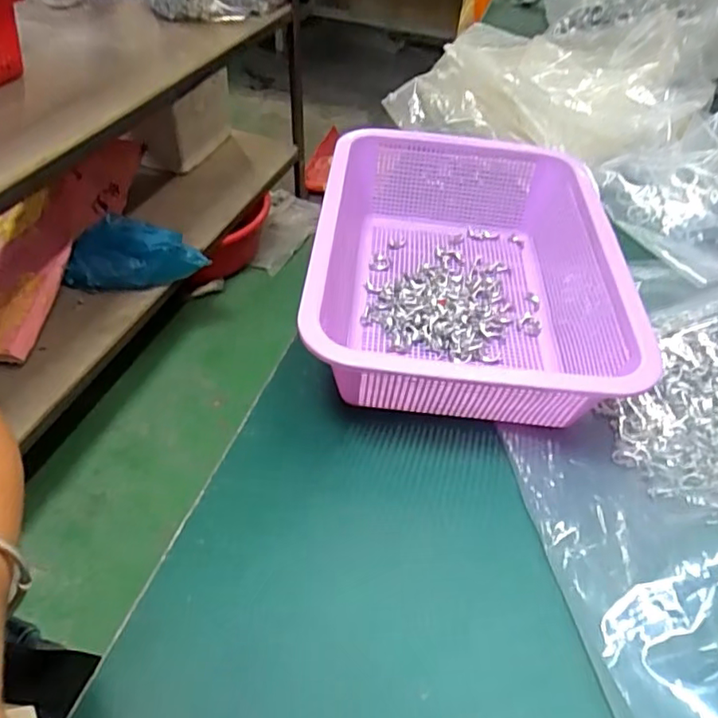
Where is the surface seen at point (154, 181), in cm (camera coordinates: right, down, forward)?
(-52.0, -45.1, 149.6)

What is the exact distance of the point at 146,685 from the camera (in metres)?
0.28

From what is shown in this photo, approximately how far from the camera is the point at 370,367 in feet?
1.09

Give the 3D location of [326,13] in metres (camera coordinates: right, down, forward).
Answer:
(-0.116, -1.247, 2.118)

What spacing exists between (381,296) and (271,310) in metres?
1.06

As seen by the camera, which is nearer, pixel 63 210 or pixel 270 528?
pixel 270 528

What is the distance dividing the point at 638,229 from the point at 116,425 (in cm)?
109.5

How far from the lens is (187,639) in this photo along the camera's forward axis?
301mm

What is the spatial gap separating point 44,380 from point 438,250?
34.99 inches

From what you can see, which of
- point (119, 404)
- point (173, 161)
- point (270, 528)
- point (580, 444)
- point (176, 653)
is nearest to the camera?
point (176, 653)

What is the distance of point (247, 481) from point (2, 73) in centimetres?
101.4

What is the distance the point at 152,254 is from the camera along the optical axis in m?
1.20

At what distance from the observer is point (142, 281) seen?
1.23 metres

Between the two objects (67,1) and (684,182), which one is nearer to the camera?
(684,182)

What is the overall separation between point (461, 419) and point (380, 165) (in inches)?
10.19

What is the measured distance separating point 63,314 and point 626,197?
105.4 cm

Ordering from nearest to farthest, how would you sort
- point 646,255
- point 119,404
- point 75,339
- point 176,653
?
point 176,653, point 646,255, point 75,339, point 119,404

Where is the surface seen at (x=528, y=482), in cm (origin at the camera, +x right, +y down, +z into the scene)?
(11.0, 8.0, 38.0)

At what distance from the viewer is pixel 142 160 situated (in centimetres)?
149.4

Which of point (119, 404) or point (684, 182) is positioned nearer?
point (684, 182)

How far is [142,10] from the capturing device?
123.8 centimetres

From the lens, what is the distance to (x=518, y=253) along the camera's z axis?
53.9 centimetres

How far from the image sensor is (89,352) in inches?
44.85
